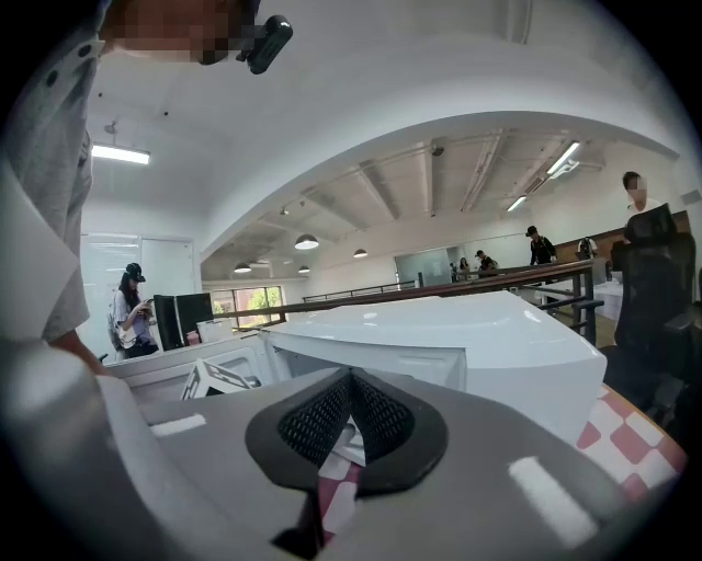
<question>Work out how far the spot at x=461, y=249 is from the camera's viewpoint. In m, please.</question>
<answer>4.838m</answer>
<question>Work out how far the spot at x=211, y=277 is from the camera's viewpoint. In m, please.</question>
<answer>4.394m</answer>
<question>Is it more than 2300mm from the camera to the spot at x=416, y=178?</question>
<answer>yes</answer>
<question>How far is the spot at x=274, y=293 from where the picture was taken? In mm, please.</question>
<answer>5765mm</answer>
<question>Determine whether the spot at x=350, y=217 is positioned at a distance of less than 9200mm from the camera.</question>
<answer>yes</answer>
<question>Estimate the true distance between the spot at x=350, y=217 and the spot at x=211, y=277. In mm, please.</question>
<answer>4969mm</answer>
